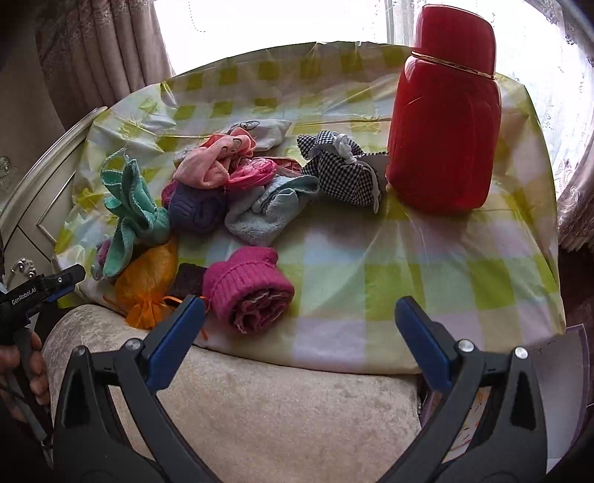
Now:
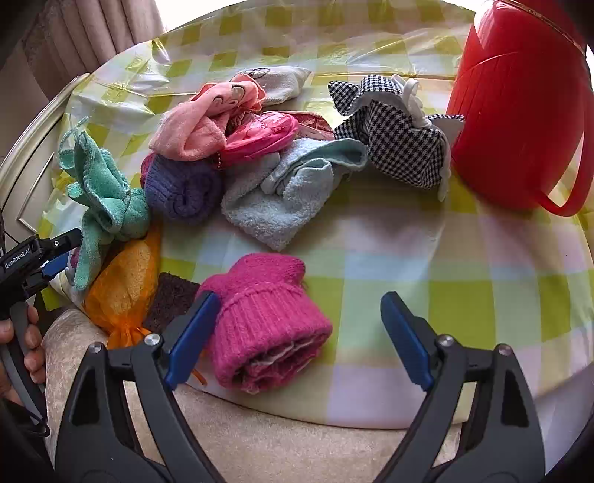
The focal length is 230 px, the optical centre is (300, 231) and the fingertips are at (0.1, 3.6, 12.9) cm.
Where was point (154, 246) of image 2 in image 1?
[172, 249]
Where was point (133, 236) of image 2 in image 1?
[157, 241]
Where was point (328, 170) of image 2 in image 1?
[293, 195]
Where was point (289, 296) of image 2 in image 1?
[266, 267]
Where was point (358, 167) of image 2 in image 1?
[314, 193]
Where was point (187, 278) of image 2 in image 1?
[200, 265]
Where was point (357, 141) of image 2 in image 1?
[313, 177]
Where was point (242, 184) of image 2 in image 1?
[239, 206]
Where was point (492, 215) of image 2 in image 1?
[423, 220]
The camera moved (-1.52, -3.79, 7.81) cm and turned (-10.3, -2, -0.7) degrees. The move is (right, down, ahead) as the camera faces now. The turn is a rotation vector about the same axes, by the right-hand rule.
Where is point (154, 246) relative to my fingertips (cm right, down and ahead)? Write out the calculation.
In image 1: (172, 249)
Lens distortion: large, but it mostly cancels out here
With the camera's turn undone = (172, 249) rotated by (10.3, 2, 0.7) degrees = (182, 206)
Disparity in y = 206 - 246 = -40 px
Pixels from centre = 206 - 231 = -25 px
Depth = (focal length × move down - pixels from centre × move ahead) / disparity = (230 × (-3.79) - (-25) × 7.81) / (-40) = (-871.7 - (-195.25)) / (-40) = -676.45 / (-40) = 16.9 cm
Right of the camera ≈ -12.6 cm
Down from the camera ≈ 1.2 cm
From the fingertips = (right, down, depth) - fingertips = (-12.6, 1.2, 16.9) - (0.1, 3.6, 12.9) = (-12.7, -2.4, 4.0) cm
Between the fingers? no
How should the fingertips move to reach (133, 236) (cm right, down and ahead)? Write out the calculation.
In image 1: (157, 241)
Lens distortion: large, but it mostly cancels out here
With the camera's turn undone = (157, 241) rotated by (10.3, 2, 0.7) degrees = (167, 198)
Disparity in y = 198 - 236 = -38 px
Pixels from centre = 198 - 231 = -33 px
Depth = (focal length × move down - pixels from centre × move ahead) / disparity = (230 × (-3.79) - (-33) × 7.81) / (-38) = (-871.7 - (-257.73)) / (-38) = -613.97 / (-38) = 16.2 cm
Right of the camera ≈ -14.7 cm
Down from the camera ≈ 0.4 cm
From the fingertips = (right, down, depth) - fingertips = (-14.7, 0.4, 16.2) - (0.1, 3.6, 12.9) = (-14.8, -3.2, 3.3) cm
Between the fingers? no
